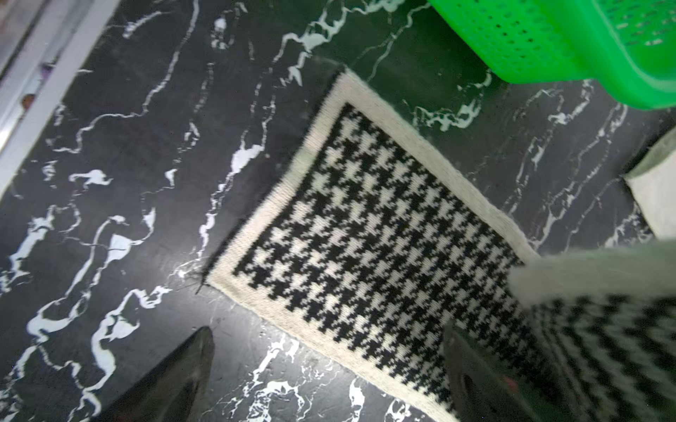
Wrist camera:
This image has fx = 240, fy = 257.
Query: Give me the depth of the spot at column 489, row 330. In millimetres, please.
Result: Roughly 251 millimetres.
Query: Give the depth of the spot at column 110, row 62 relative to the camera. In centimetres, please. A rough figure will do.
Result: Depth: 15 centimetres.
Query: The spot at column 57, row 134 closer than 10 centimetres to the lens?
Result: no
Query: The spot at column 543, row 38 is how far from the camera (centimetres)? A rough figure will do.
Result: Around 14 centimetres.
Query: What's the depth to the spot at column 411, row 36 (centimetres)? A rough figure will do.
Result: The camera is 19 centimetres from the spot at column 411, row 36.
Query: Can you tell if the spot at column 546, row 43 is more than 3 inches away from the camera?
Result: yes
